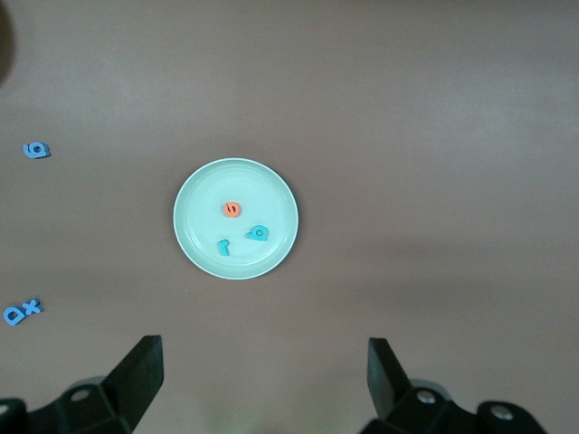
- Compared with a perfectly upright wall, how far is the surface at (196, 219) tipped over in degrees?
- Approx. 78°.
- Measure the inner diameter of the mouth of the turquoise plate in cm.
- Approx. 18.7cm.
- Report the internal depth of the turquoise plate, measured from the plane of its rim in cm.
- Approx. 2.0cm.
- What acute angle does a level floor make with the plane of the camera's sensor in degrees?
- Approx. 10°.
